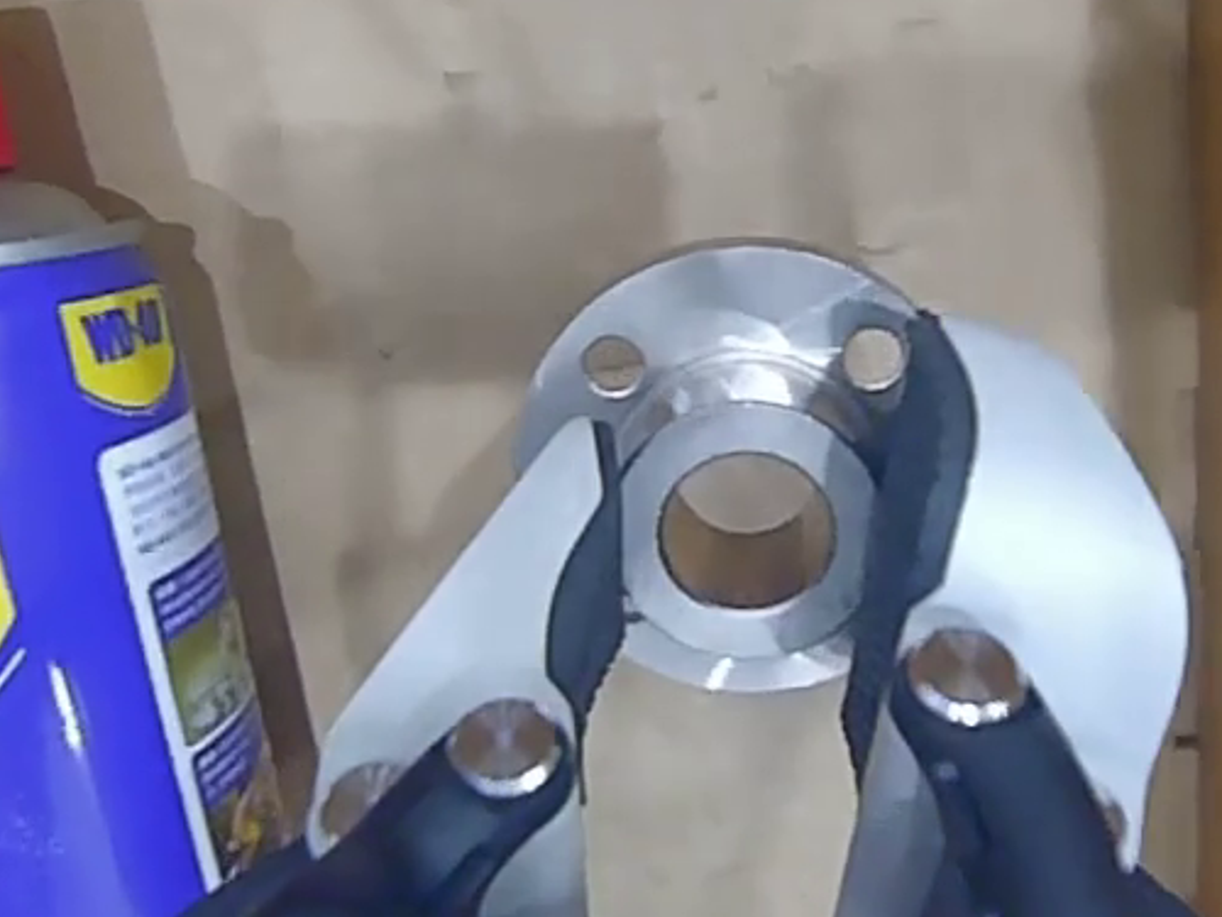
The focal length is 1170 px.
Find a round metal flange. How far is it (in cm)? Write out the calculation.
Location: (724, 350)
Endpoints: (660, 671), (739, 243)
Size in the image = √((739 - 660)² + (671 - 243)²) = 435 px
True size ≈ 5.1 cm
Distance = focal length × true size / size in the image = 1170 × 5.1 / 435 = 13.7 cm
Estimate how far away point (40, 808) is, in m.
0.146
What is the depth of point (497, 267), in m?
0.185
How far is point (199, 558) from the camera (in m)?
0.164
